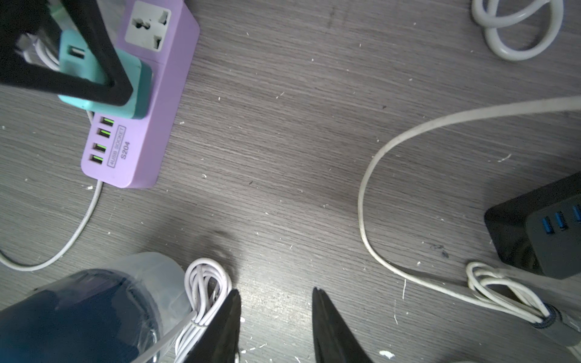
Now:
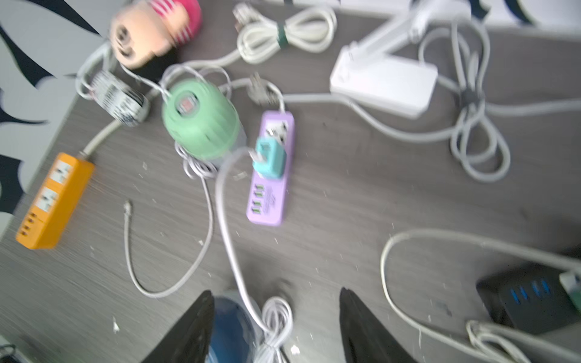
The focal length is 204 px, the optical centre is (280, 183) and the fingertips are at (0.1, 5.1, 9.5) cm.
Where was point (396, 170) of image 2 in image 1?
[387, 51]
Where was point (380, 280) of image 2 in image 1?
[356, 221]
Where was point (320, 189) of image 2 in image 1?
[271, 90]
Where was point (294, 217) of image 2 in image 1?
[232, 138]
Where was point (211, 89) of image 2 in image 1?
out of view
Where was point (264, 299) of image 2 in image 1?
[190, 260]
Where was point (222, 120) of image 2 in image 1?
out of view
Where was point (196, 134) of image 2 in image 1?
out of view
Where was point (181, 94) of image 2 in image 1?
out of view
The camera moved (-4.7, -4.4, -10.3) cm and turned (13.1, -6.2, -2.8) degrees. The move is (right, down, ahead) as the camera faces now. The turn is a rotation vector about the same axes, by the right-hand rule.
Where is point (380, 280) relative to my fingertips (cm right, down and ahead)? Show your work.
Match in image 1: (356, 221)
Lens distortion: small
Without the rotation = (356, 221) rotated by (-13.1, 6.2, 2.8) degrees = (386, 281)
Shift in x = 386 − 380 = 6 px, too small to triangulate
Depth ≈ 26.6 cm
Right of the camera ≈ 13.2 cm
Down from the camera ≈ 11.9 cm
Offset = (right, down, depth) − fingertips = (13.2, 11.9, 26.6) − (0.1, 5.1, 9.5) = (13.1, 6.8, 17.1) cm
Between the fingers? no
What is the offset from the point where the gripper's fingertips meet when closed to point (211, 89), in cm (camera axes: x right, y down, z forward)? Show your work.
Match in image 1: out of view, so can't triangulate
Depth ≈ 24.8 cm
Right of the camera ≈ -8.3 cm
Down from the camera ≈ -10.6 cm
Offset = (right, down, depth) − fingertips = (-8.3, -10.6, 24.8) − (0.1, 5.1, 9.5) = (-8.4, -15.7, 15.3) cm
Between the fingers? no
